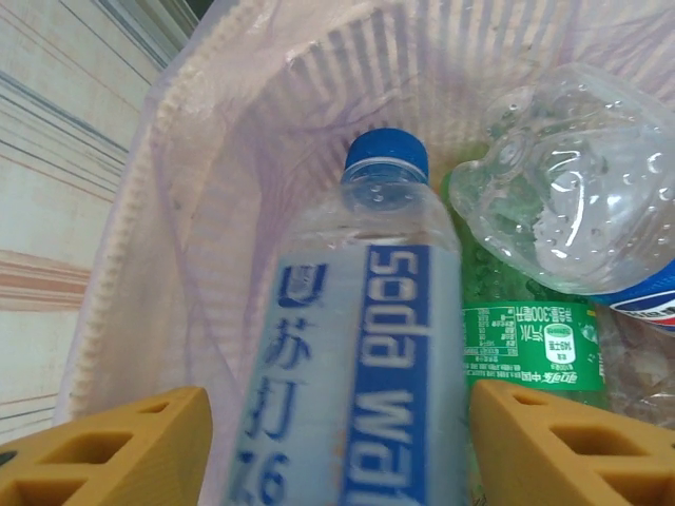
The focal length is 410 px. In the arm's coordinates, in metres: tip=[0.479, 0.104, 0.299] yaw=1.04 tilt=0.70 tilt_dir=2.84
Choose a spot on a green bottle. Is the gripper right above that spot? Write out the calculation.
Green bottle: pixel (531, 334)
Going straight down, the gripper lands at: (336, 400)
Gap right in the image ≈ 0.058 m
Gap up in the image ≈ 0.016 m
Image right, in the arm's axes = (cos(yaw), sin(yaw)) = (cos(1.04), sin(1.04)) = (0.506, 0.862)
Image up, in the arm's axes = (-sin(yaw), cos(yaw)) = (-0.862, 0.506)
Move = gap right · image right + gap up · image up = 0.058 · (0.506, 0.862) + 0.016 · (-0.862, 0.506) = (0.016, 0.058) m
Goal = tip + move = (0.479, 0.104) + (0.016, 0.058) = (0.495, 0.162) m
Distance to move = √(0.016² + 0.058²) = 0.060 m
Lined up (within 0.02 m)? 0.060 ≥ 0.02, so no
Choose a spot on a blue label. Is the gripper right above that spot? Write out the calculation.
Blue label: pixel (392, 419)
Going straight down, the gripper lands at: (336, 400)
Gap right in the image ≈ 0.014 m
Gap up in the image ≈ 0.000 m
Image right, in the arm's axes = (cos(yaw), sin(yaw)) = (cos(1.04), sin(1.04)) = (0.506, 0.862)
Image up, in the arm's axes = (-sin(yaw), cos(yaw)) = (-0.862, 0.506)
Move = gap right · image right + gap up · image up = 0.014 · (0.506, 0.862) + 0.000 · (-0.862, 0.506) = (0.007, 0.012) m
Goal = tip + move = (0.479, 0.104) + (0.007, 0.012) = (0.486, 0.116) m
Distance to move = √(0.007² + 0.012²) = 0.014 m
Lined up (within 0.02 m)? 0.014 < 0.02, so yes
